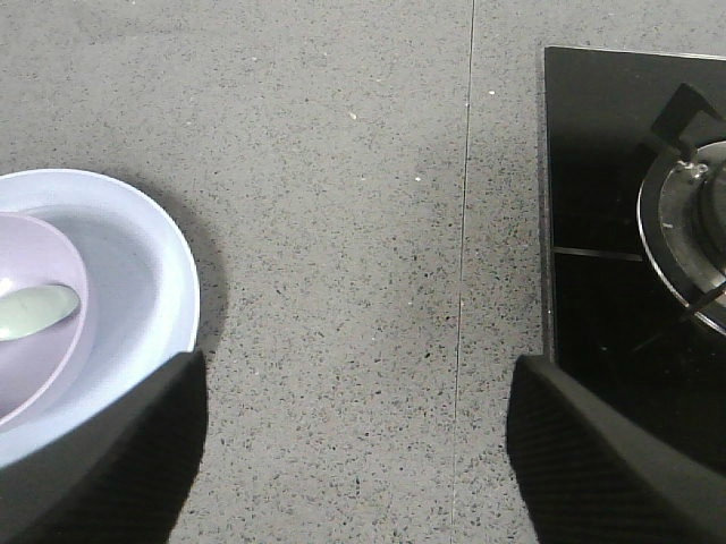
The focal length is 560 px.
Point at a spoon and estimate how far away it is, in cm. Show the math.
Location: (31, 308)
Endpoints: (29, 288), (43, 329)
Size in the image = sqrt((43 - 29)**2 + (329 - 288)**2) = 43 px
Real size ~ 2.7 cm
Distance = focal length * real size / size in the image = 560 * 2.7 / 43 = 35.2 cm
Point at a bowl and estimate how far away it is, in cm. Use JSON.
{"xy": [41, 363], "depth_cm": 34.7}
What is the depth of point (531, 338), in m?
0.36
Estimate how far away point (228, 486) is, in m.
0.32
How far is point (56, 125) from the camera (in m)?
0.45
